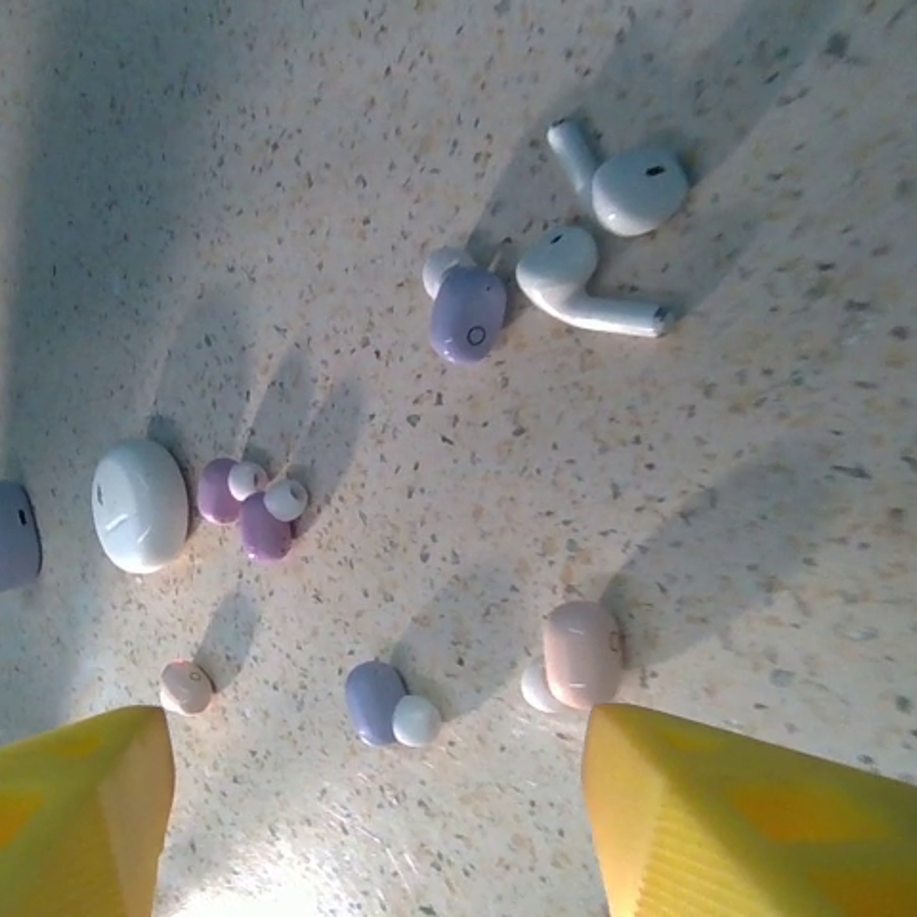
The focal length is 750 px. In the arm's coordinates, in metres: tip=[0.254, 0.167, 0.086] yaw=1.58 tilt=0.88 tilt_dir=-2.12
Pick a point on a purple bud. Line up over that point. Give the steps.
Purple bud: at (469, 312)
Going straight down, the gripper lands at: (658, 628)
Gap right in the image ≈ -0.034 m
Gap up in the image ≈ 0.065 m
Image right, in the arm's axes = (cos(yaw), sin(yaw)) = (cos(1.58), sin(1.58)) = (-0.009, 1.000)
Image up, in the arm's axes = (-sin(yaw), cos(yaw)) = (-1.000, -0.009)
Move = gap right * image right + gap up * image up = -0.034 * (-0.009, 1.000) + 0.065 * (-1.000, -0.009) = (-0.065, -0.035) m
Goal = tip + move = (0.254, 0.167) + (-0.065, -0.035) = (0.189, 0.132) m
Distance to move = sqrt((-0.065)^2 + (-0.035)^2) = 0.074 m
Lined up to begin with (within 0.02 m)? 0.074 >= 0.02, so no
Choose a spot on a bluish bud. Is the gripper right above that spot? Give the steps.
Bluish bud: at (381, 698)
Going straight down, the gripper lands at: (658, 628)
Gap right in the image ≈ -0.067 m
Gap up in the image ≈ -0.027 m
Image right, in the arm's axes = (cos(yaw), sin(yaw)) = (cos(1.58), sin(1.58)) = (-0.009, 1.000)
Image up, in the arm's axes = (-sin(yaw), cos(yaw)) = (-1.000, -0.009)
Move = gap right * image right + gap up * image up = -0.067 * (-0.009, 1.000) + (-0.027) * (-1.000, -0.009) = (0.028, -0.067) m
Goal = tip + move = (0.254, 0.167) + (0.028, -0.067) = (0.282, 0.100) m
Distance to move = sqrt(0.028^2 + (-0.067)^2) = 0.073 m
Lined up (within 0.02 m)? 0.073 >= 0.02, so no
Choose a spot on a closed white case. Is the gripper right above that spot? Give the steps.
Closed white case: at (138, 505)
Going straight down, the gripper lands at: (658, 628)
Gap right in the image ≈ -0.174 m
Gap up in the image ≈ 0.017 m
Image right, in the arm's axes = (cos(yaw), sin(yaw)) = (cos(1.58), sin(1.58)) = (-0.009, 1.000)
Image up, in the arm's axes = (-sin(yaw), cos(yaw)) = (-1.000, -0.009)
Move = gap right * image right + gap up * image up = -0.174 * (-0.009, 1.000) + 0.017 * (-1.000, -0.009) = (-0.015, -0.174) m
Goal = tip + move = (0.254, 0.167) + (-0.015, -0.174) = (0.239, -0.007) m
Distance to move = sqrt((-0.015)^2 + (-0.174)^2) = 0.175 m
Lined up (within 0.02 m)? 0.175 >= 0.02, so no
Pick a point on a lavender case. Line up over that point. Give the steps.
Lavender case: at (2, 533)
Going straight down, the gripper lands at: (658, 628)
Gap right in the image ≈ -0.320 m
Gap up in the image ≈ -0.006 m (as if seen from straight overhead; perspective puts the point's pixel above the landing spot)
Image right, in the arm's axes = (cos(yaw), sin(yaw)) = (cos(1.58), sin(1.58)) = (-0.009, 1.000)
Image up, in the arm's axes = (-sin(yaw), cos(yaw)) = (-1.000, -0.009)
Move = gap right * image right + gap up * image up = -0.320 * (-0.009, 1.000) + (-0.006) * (-1.000, -0.009) = (0.009, -0.320) m
Goal = tip + move = (0.254, 0.167) + (0.009, -0.320) = (0.263, -0.153) m
Distance to move = sqrt(0.009^2 + (-0.320)^2) = 0.320 m
Lined up to begin with (within 0.02 m)? 0.320 >= 0.02, so no
